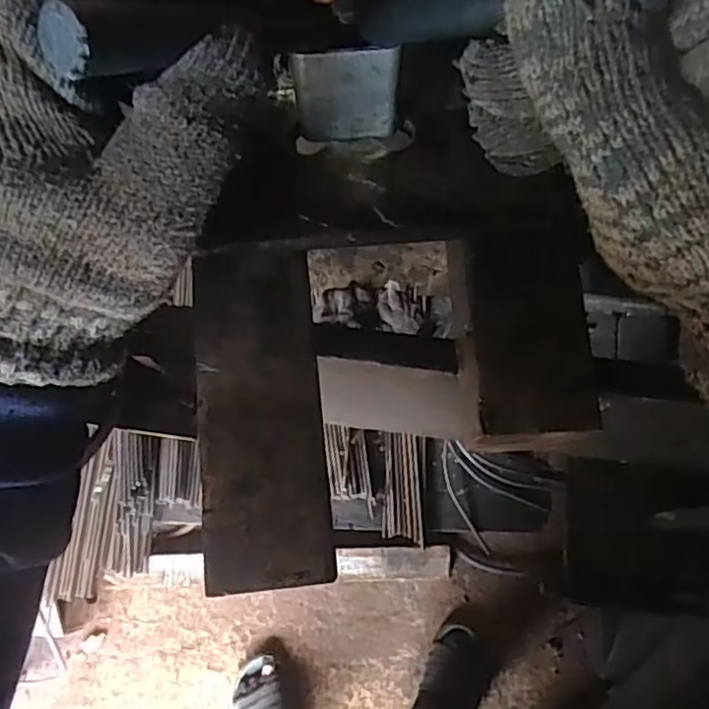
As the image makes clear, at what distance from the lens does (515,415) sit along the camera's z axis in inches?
10.17

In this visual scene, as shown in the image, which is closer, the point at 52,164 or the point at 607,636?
the point at 52,164

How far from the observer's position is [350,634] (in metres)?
1.156

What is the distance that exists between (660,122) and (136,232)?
0.140m

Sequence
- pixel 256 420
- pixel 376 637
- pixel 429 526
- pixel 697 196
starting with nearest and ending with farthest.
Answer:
1. pixel 697 196
2. pixel 256 420
3. pixel 429 526
4. pixel 376 637

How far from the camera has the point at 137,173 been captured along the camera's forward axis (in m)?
0.179

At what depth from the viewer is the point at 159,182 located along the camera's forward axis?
181 millimetres

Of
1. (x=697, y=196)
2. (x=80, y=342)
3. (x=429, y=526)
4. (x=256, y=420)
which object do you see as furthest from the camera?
(x=429, y=526)

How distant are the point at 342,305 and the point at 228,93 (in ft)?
2.330

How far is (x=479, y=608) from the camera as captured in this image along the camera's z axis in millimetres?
1150

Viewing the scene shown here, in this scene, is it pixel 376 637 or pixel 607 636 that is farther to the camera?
pixel 376 637

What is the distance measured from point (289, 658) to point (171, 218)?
3.685ft

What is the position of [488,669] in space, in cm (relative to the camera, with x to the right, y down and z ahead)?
(23.7, 55.6, 113.2)

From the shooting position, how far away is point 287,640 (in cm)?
115.3

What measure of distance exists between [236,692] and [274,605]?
15.5 centimetres

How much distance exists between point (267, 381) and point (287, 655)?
1.031m

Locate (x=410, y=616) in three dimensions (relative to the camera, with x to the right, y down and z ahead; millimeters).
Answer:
(100, 473, 1155)

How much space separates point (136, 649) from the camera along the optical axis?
1.159 metres

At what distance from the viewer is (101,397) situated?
11.08 inches

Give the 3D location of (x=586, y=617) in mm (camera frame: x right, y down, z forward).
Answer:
(411, 467, 1136)

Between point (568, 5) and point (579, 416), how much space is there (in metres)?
0.156

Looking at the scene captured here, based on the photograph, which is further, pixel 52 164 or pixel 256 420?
pixel 256 420

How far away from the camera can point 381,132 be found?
0.910 ft
